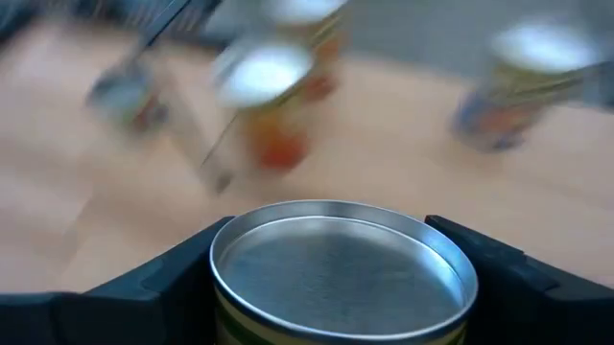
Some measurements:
**Question:** More than 0.029 metres wide: is that true of the round tin can @ (x=544, y=54)?
**Answer:** yes

**Question:** Find the distance between the round tin can @ (x=544, y=54) and the round lid @ (x=263, y=66). Round it.
**Answer:** 0.22 metres

